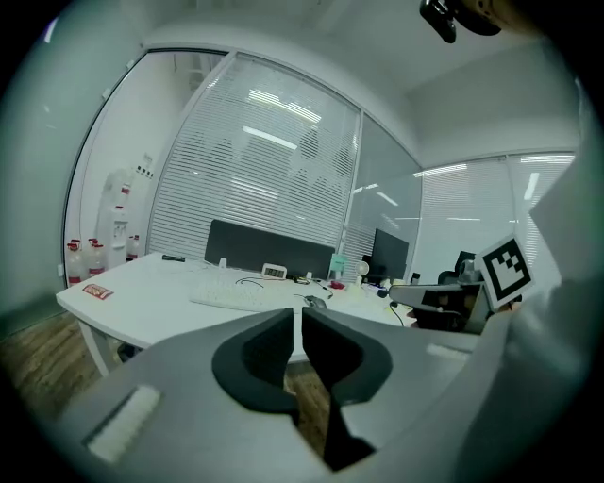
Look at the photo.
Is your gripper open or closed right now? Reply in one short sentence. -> My gripper is slightly open, with a narrow gap between its fingers.
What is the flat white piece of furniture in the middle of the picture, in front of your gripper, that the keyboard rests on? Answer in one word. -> Desk
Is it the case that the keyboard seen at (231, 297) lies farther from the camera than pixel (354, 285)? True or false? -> False.
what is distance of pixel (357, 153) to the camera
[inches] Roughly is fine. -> 42 inches.
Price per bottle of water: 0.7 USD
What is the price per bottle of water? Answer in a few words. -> 0.7 USD per bottle
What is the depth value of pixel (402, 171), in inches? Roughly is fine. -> 55 inches.
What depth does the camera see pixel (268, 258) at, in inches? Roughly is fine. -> 32 inches.
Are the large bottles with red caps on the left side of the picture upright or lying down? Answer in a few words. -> They are upright.
